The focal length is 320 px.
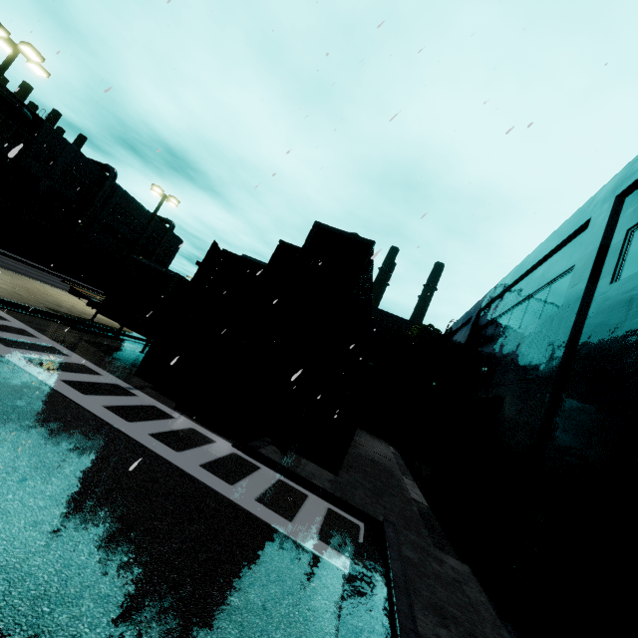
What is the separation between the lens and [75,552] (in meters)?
3.37

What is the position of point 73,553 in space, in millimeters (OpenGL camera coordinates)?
(-2577, -2462, -3346)

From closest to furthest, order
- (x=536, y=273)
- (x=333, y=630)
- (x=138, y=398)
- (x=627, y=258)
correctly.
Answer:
(x=333, y=630), (x=627, y=258), (x=138, y=398), (x=536, y=273)

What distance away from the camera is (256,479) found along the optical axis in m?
7.43

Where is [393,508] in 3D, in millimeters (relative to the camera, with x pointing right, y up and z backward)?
(2175, -5562, -9344)

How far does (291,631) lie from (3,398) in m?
6.11

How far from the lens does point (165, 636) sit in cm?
296

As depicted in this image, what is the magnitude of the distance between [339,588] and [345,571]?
58cm

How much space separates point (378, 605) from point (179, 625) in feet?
9.87

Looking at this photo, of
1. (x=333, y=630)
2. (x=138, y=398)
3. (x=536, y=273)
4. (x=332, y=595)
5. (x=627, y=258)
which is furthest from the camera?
(x=536, y=273)

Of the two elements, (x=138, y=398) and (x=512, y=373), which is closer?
(x=138, y=398)

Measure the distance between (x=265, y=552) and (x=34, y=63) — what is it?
72.0 ft

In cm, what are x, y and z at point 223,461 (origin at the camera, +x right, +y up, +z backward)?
(-227, -339, -761)

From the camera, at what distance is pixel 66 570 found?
3129 mm

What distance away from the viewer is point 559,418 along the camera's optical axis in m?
6.99

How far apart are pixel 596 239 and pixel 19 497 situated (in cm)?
1235

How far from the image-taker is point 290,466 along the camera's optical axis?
8758 millimetres

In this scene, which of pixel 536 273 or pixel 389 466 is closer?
pixel 536 273

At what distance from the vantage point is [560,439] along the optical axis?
6.65 metres

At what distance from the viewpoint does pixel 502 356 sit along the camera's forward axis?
1209 cm

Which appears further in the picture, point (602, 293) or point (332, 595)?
point (602, 293)

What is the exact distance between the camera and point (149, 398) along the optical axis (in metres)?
9.62

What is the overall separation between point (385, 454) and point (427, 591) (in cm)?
1503
